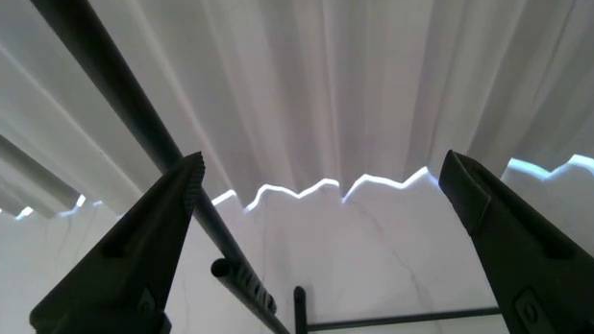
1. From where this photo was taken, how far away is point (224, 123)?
about 97.0 cm
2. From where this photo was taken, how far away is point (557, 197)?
about 112.4 cm
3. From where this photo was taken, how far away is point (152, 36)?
about 72.8 cm
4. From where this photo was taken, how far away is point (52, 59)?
about 77.9 cm
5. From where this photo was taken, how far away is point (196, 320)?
about 102.2 cm
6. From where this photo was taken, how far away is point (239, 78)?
about 84.6 cm
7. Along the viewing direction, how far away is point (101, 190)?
about 122.2 cm
